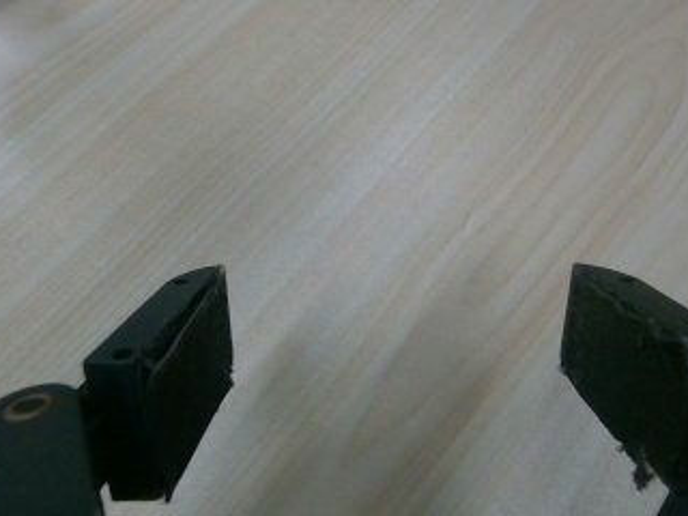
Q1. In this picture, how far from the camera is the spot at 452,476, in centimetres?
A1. 11.3

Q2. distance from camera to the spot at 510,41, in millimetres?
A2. 162

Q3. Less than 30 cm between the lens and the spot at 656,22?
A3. yes

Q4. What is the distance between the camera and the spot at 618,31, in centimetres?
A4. 16.3

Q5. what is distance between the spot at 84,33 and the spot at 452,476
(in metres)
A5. 0.187

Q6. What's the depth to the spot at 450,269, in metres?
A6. 0.132

